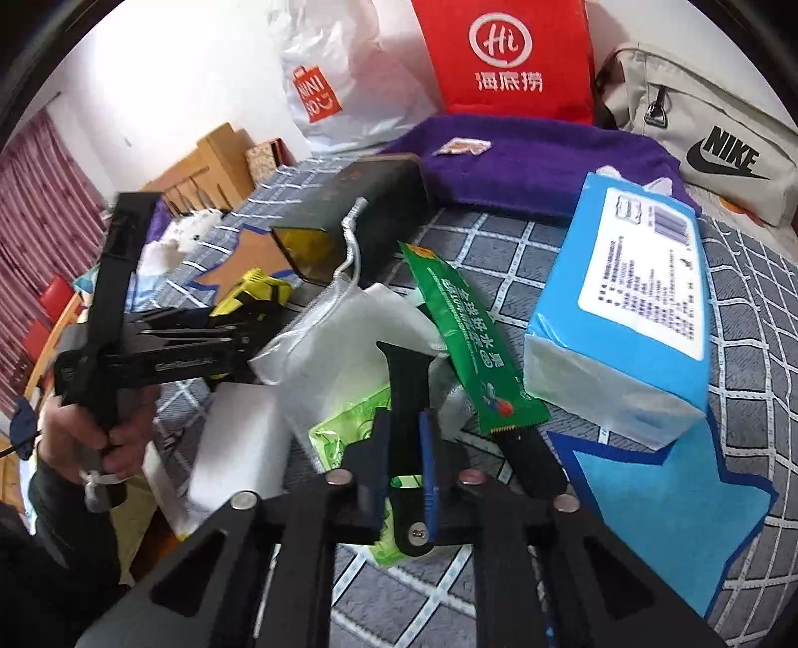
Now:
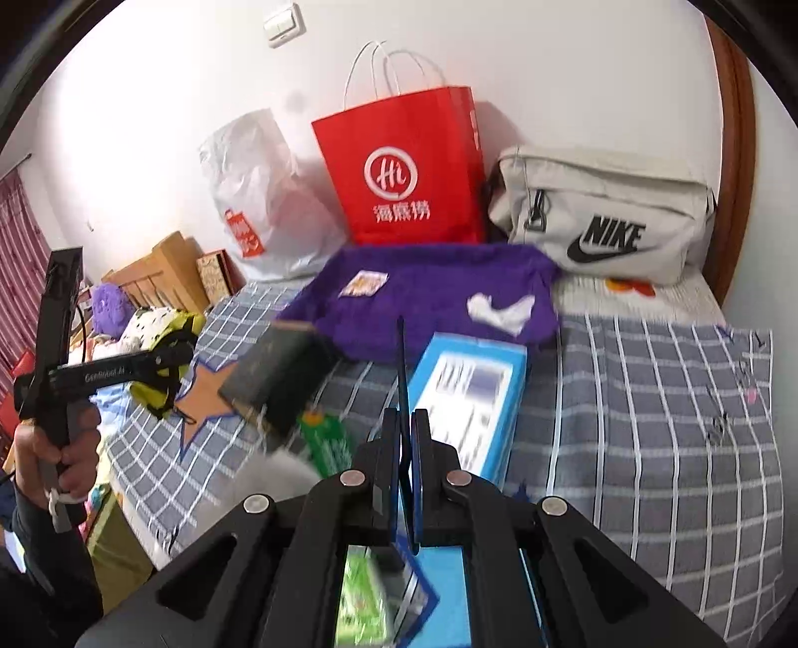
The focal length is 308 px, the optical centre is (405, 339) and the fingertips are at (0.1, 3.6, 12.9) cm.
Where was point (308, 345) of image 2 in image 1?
[410, 175]
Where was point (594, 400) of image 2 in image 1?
[747, 297]
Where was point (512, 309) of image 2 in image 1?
[648, 186]
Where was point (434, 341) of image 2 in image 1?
[591, 179]
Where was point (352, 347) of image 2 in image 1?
[464, 189]
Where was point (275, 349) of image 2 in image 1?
[363, 175]
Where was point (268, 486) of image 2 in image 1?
[345, 343]
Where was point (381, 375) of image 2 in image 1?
[503, 226]
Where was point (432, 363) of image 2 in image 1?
[601, 194]
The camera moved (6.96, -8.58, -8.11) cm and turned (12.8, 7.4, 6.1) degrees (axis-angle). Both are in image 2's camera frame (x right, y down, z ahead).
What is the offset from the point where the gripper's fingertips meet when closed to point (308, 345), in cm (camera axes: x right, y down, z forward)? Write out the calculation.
Match in image 1: (410, 175)
Lens distortion: too large to triangulate
Estimated depth ≈ 33.0 cm
Right of the camera ≈ -10.8 cm
Down from the camera ≈ 0.7 cm
Offset = (right, down, depth) - fingertips = (-10.8, 0.7, 33.0) - (0.1, 3.6, 12.9) = (-10.9, -2.9, 20.1) cm
Would closing now pinch that exact spot? no
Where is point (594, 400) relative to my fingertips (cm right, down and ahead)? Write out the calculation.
Match in image 1: (747, 297)
Lens distortion: too large to triangulate
Estimated depth ≈ 24.2 cm
Right of the camera ≈ 17.5 cm
Down from the camera ≈ 5.7 cm
Offset = (right, down, depth) - fingertips = (17.5, 5.7, 24.2) - (0.1, 3.6, 12.9) = (17.4, 2.1, 11.3) cm
Would closing now pinch that exact spot? no
